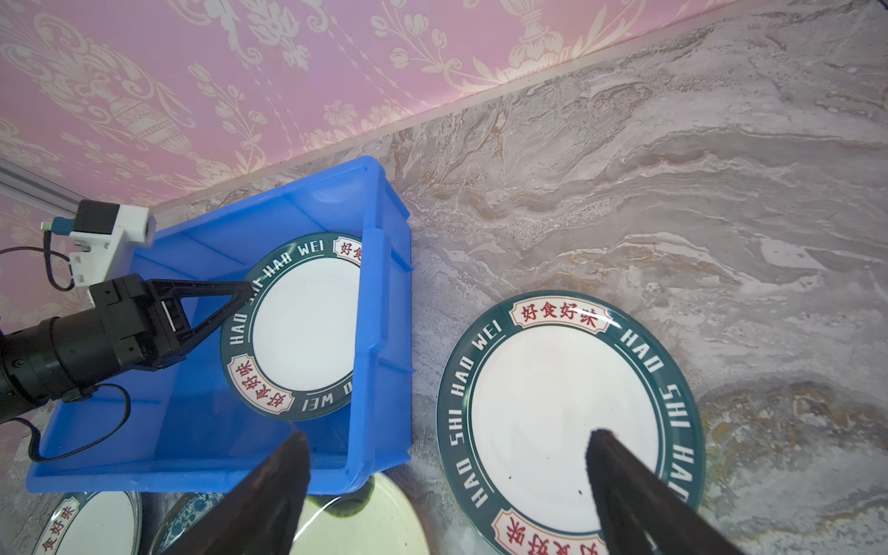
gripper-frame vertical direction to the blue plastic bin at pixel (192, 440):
down
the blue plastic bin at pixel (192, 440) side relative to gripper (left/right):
left
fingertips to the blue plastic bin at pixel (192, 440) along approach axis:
6.9in
